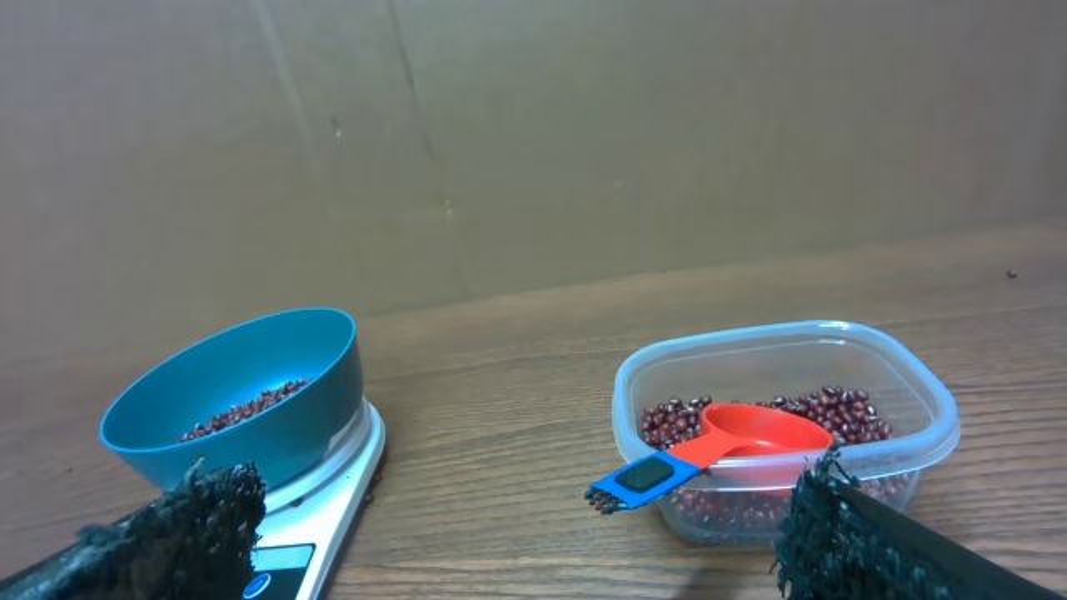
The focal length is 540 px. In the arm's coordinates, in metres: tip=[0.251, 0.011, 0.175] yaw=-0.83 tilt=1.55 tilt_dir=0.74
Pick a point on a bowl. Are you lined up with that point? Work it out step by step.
Bowl: pixel (294, 344)
Spot straight below the gripper: below the image
Error right in the image ≈ -0.222 m
Error up in the image ≈ 0.314 m
Image right, in the arm's axes = (cos(yaw), sin(yaw)) = (cos(-0.83), sin(-0.83)) = (0.675, -0.738)
Image up, in the arm's axes = (-sin(yaw), cos(yaw)) = (0.738, 0.675)
Move = error right × image right + error up × image up = -0.222 × (0.675, -0.738) + 0.314 × (0.738, 0.675) = (0.082, 0.376) m
Goal = tip + move = (0.251, 0.011) + (0.082, 0.376) = (0.333, 0.387) m
Length of the move = √(0.082² + 0.376²) = 0.385 m
Lined up (within 0.02 m)? 0.385 ≥ 0.02, so no
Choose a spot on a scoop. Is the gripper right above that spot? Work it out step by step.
Scoop: pixel (751, 430)
Spot straight below the gripper: below the image
Error right in the image ≈ 0.091 m
Error up in the image ≈ 0.156 m
Image right, in the arm's axes = (cos(yaw), sin(yaw)) = (cos(-0.83), sin(-0.83)) = (0.675, -0.738)
Image up, in the arm's axes = (-sin(yaw), cos(yaw)) = (0.738, 0.675)
Move = error right × image right + error up × image up = 0.091 × (0.675, -0.738) + 0.156 × (0.738, 0.675) = (0.177, 0.038) m
Goal = tip + move = (0.251, 0.011) + (0.177, 0.038) = (0.428, 0.049) m
Length of the move = √(0.177² + 0.038²) = 0.181 m
Lined up (within 0.02 m)? 0.181 ≥ 0.02, so no
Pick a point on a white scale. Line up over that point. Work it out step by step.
White scale: pixel (312, 507)
Spot straight below the gripper: below the image
Error right in the image ≈ -0.177 m
Error up in the image ≈ 0.184 m
Image right, in the arm's axes = (cos(yaw), sin(yaw)) = (cos(-0.83), sin(-0.83)) = (0.675, -0.738)
Image up, in the arm's axes = (-sin(yaw), cos(yaw)) = (0.738, 0.675)
Move = error right × image right + error up × image up = -0.177 × (0.675, -0.738) + 0.184 × (0.738, 0.675) = (0.016, 0.255) m
Goal = tip + move = (0.251, 0.011) + (0.016, 0.255) = (0.267, 0.266) m
Length of the move = √(0.016² + 0.255²) = 0.256 m
Lined up before the move (within 0.02 m)? 0.256 ≥ 0.02, so no
